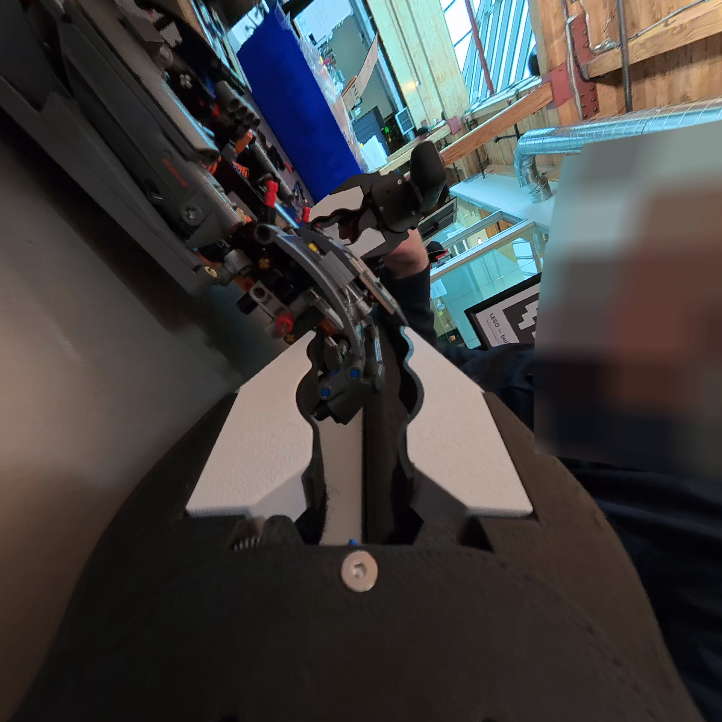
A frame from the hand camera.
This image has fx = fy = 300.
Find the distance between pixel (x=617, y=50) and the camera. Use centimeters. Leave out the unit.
273.4
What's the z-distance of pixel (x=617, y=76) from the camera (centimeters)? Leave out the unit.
302.9
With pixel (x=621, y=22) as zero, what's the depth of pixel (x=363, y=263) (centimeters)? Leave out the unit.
-225.9
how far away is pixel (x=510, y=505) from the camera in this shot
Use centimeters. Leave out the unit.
6.2
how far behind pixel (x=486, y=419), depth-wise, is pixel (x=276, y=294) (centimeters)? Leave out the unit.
5.8
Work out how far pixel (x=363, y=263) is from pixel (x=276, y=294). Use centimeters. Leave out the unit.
4.6
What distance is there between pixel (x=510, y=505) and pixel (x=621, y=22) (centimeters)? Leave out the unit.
413.5
